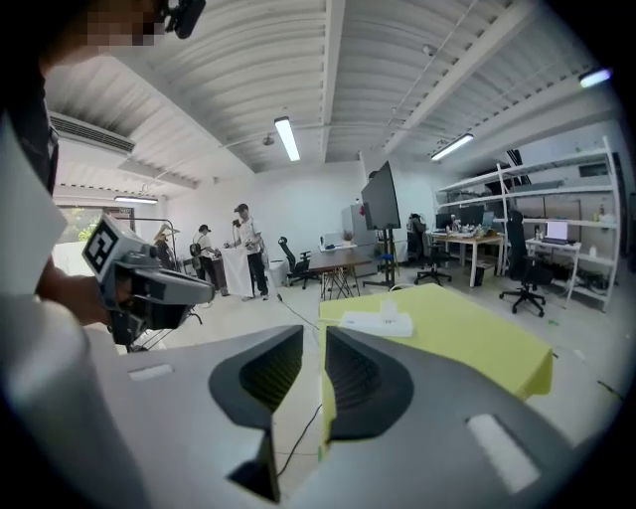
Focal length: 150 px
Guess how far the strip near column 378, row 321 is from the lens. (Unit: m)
0.42

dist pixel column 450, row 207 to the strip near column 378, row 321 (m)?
4.49

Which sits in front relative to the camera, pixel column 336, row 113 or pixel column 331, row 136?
pixel column 336, row 113

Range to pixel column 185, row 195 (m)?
3.33

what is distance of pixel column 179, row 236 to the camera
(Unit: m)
3.43

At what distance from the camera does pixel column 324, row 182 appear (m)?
3.38

